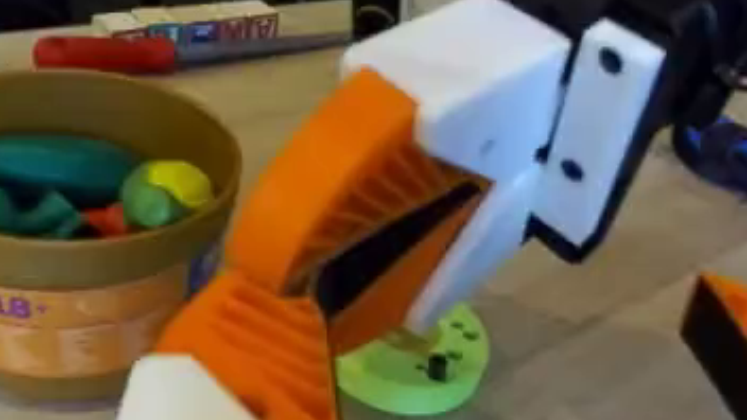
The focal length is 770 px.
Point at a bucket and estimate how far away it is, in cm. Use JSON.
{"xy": [54, 306], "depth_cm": 28.5}
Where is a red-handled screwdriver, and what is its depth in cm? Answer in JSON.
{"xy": [147, 56], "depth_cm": 57.3}
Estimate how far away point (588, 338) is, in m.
0.44
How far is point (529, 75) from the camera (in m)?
0.20
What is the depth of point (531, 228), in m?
0.25
